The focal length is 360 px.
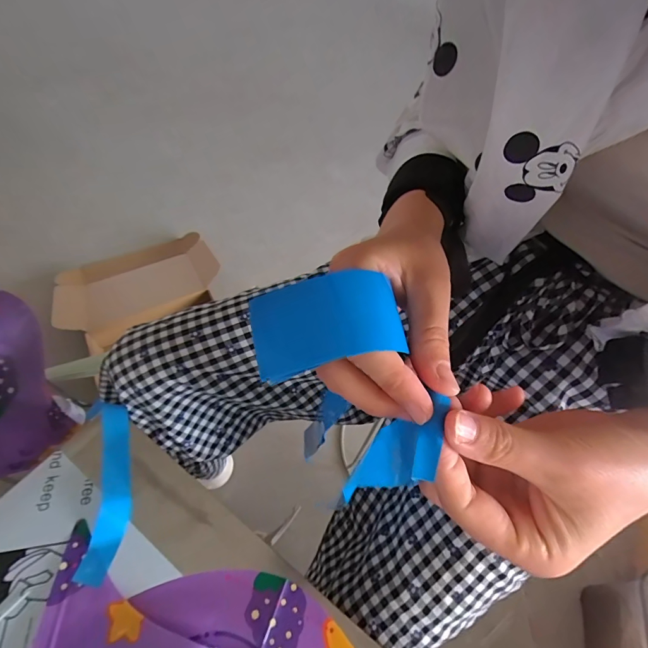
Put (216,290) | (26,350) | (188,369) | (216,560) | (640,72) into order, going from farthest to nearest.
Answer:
(216,290) > (26,350) > (188,369) > (216,560) > (640,72)

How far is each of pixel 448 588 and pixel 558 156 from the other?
0.373 metres

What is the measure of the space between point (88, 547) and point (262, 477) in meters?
0.504

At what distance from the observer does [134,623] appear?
29.5cm

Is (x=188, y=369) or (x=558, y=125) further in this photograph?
(x=188, y=369)

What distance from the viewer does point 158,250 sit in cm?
125.4

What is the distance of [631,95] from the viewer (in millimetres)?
180

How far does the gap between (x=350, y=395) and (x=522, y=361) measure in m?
0.219

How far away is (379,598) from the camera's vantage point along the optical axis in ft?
1.178

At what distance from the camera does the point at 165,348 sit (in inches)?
15.26

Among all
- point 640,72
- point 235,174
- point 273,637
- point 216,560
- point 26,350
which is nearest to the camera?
point 640,72

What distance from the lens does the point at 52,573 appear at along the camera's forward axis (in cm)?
31.8

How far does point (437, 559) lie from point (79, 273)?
126.6 cm

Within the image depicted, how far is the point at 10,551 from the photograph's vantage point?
32.4cm

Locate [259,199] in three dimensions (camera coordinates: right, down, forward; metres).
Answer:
(-0.273, -0.523, 1.510)

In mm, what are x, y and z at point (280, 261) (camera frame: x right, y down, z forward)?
(-150, -218, 1242)

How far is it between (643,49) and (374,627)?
481mm

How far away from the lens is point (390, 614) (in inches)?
13.88

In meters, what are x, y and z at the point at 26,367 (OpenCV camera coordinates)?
(-0.455, 0.066, 0.547)

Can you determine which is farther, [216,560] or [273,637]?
[216,560]

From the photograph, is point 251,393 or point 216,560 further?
point 251,393

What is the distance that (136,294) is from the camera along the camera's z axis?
1.265 m

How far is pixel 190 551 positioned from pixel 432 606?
0.775 feet
